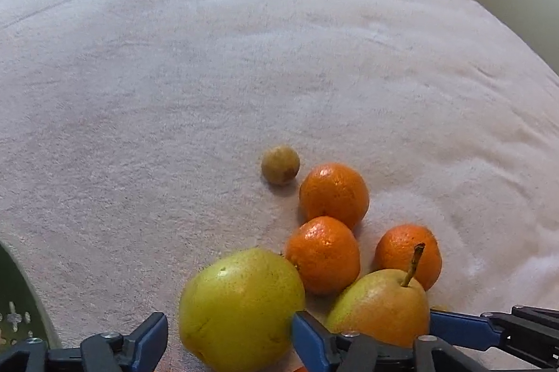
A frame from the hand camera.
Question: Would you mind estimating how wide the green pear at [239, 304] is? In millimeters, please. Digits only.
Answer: 65

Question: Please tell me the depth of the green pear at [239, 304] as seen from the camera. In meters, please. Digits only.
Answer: 0.156

